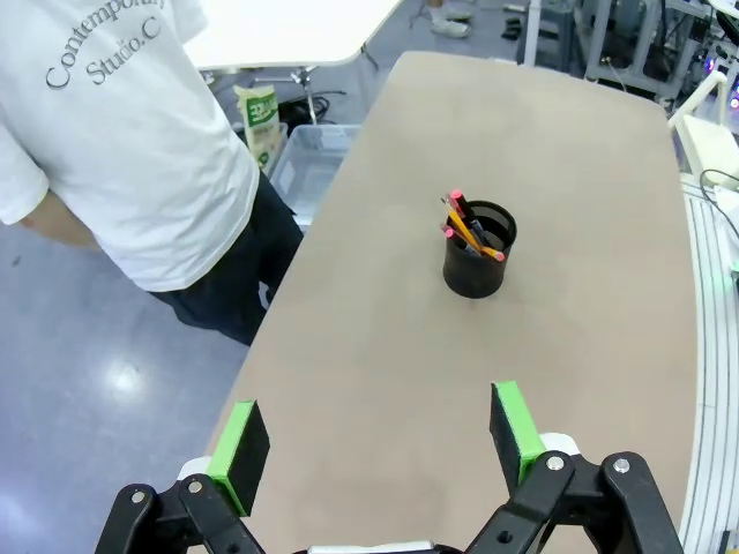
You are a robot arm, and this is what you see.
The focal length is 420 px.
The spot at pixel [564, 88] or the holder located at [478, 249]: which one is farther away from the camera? The spot at pixel [564, 88].
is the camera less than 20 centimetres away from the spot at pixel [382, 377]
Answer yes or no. No.
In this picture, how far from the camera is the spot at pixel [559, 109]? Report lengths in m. Approx. 0.704 metres.
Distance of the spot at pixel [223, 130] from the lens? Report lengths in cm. Approx. 69.1 centimetres.
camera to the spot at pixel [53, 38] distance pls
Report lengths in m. Approx. 0.351 metres.
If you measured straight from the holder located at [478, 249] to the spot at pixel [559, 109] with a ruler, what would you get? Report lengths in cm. Approx. 45.4 centimetres.
